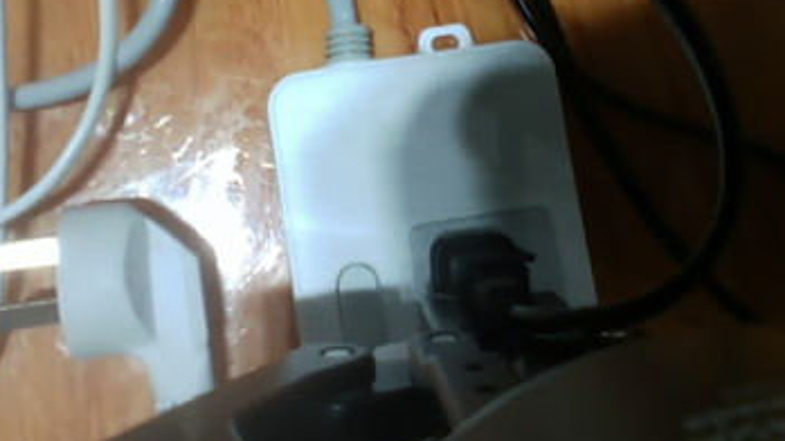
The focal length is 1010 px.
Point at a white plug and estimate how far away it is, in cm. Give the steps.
Pixel: (127, 307)
Edge pixels: (15, 243), (207, 337)
Apparent span = sqrt((207 - 15)^2 + (337 - 243)^2) = 214 px
Actual span ≈ 5.2 cm
Depth = focal length * actual span / apparent span = 1010 * 5.2 / 214 = 24.5 cm
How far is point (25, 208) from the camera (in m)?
0.25
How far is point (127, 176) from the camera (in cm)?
26.8
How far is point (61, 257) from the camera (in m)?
0.23
